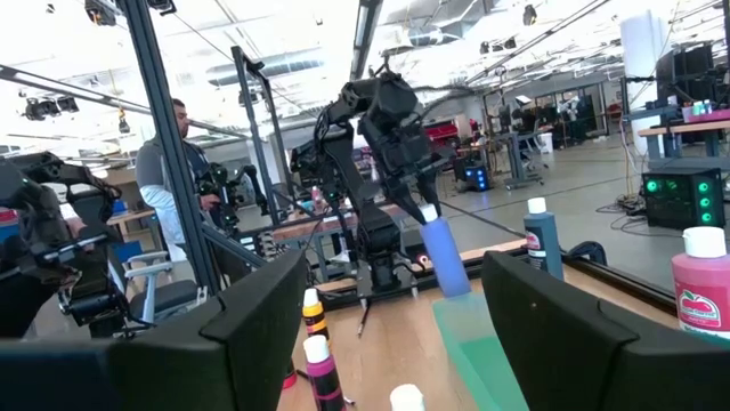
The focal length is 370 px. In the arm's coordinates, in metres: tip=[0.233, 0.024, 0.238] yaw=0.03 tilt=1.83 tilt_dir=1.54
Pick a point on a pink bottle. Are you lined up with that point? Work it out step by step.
Pink bottle: at (702, 290)
Spot straight below the gripper: below the image
Gap right in the image ≈ 0.270 m
Gap up in the image ≈ 0.215 m
Image right, in the arm's axes = (cos(yaw), sin(yaw)) = (cos(0.03), sin(0.03)) = (1.000, 0.030)
Image up, in the arm's axes = (-sin(yaw), cos(yaw)) = (-0.030, 1.000)
Move = gap right * image right + gap up * image up = 0.270 * (1.000, 0.030) + 0.215 * (-0.030, 1.000) = (0.264, 0.223) m
Target = tip + move = (0.233, 0.024) + (0.264, 0.223) = (0.497, 0.247) m
Distance to move = sqrt(0.264^2 + 0.223^2) = 0.346 m
Lined up (within 0.02 m)? 0.346 >= 0.02, so no
